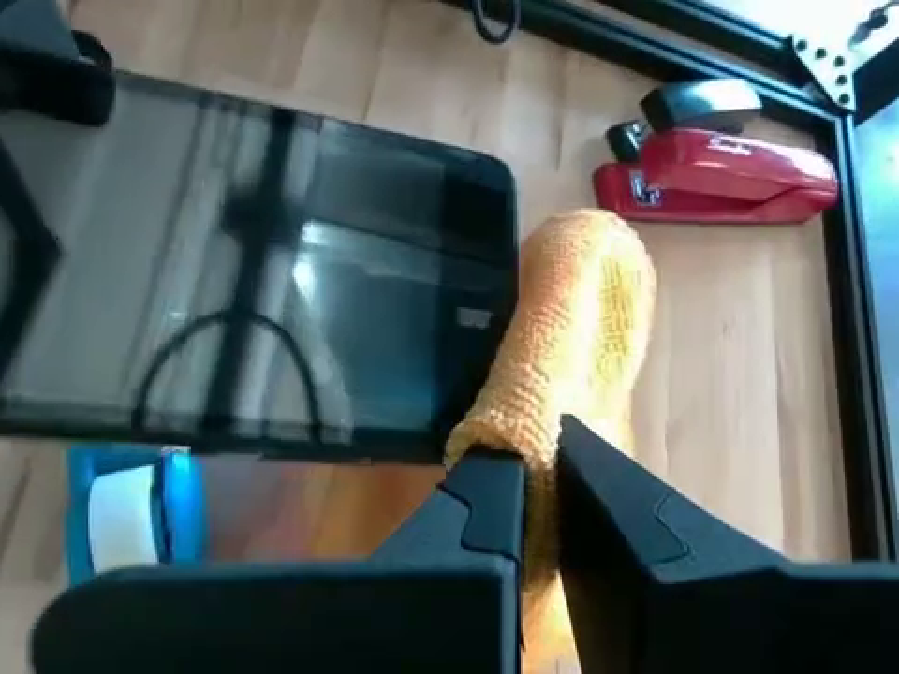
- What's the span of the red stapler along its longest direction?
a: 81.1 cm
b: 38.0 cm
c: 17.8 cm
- c
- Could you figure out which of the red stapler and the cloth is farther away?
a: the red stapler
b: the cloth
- a
